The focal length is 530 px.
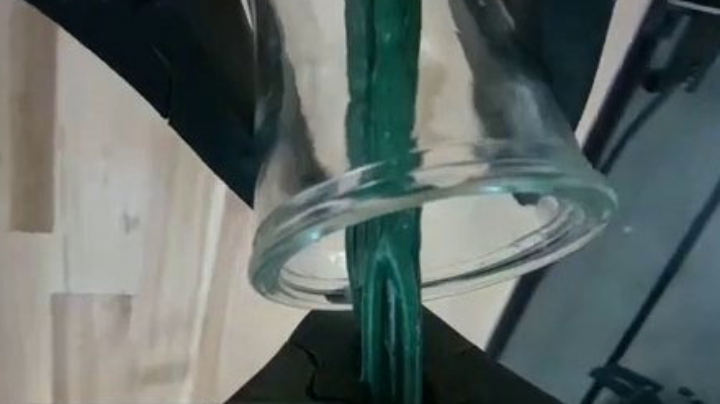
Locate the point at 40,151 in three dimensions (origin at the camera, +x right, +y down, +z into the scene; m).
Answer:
(-0.149, -0.024, 0.236)

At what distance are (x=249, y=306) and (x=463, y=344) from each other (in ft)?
0.841

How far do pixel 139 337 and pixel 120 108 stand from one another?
14.0 cm

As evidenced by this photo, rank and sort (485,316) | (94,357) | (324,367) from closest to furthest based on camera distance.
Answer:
(324,367) → (94,357) → (485,316)

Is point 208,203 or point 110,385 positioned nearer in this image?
point 208,203

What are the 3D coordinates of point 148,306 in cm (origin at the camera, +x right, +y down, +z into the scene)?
(-12.2, 6.0, 29.4)

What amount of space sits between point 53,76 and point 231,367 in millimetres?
203

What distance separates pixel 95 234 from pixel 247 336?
0.113 metres

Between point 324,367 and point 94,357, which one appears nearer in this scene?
point 324,367

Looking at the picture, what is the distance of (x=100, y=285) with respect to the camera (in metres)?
0.278

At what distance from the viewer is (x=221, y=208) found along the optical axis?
0.279 metres

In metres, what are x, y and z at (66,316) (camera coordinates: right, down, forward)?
(-0.163, 0.064, 0.281)

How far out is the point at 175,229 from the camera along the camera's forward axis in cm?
27.7

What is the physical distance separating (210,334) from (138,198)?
0.332 feet

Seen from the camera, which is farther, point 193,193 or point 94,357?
point 94,357

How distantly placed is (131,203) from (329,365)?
0.226 metres

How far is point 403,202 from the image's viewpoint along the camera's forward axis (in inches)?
2.63

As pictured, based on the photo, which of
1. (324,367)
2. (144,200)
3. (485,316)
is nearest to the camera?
(324,367)

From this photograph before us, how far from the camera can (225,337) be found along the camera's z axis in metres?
0.321

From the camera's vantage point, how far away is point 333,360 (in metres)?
0.069

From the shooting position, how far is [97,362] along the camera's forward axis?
0.301m

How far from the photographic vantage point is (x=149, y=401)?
328 mm

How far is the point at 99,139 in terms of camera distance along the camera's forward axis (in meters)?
0.242
